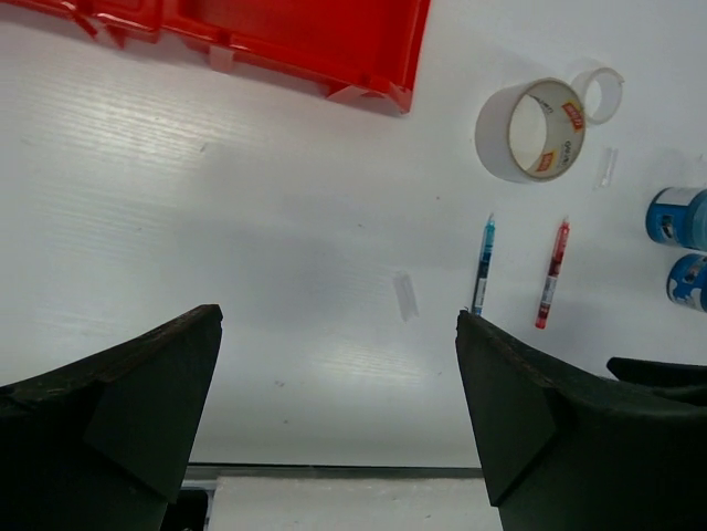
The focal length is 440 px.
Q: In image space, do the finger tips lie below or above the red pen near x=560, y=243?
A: below
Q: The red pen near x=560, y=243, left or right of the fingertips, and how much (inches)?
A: right by 8.6 in
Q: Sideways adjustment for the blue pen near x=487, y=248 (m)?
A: right by 0.136 m
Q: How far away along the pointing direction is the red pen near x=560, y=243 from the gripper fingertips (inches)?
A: 8.9 in
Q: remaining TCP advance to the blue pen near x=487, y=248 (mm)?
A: 205 mm
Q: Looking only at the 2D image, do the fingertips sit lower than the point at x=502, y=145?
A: yes
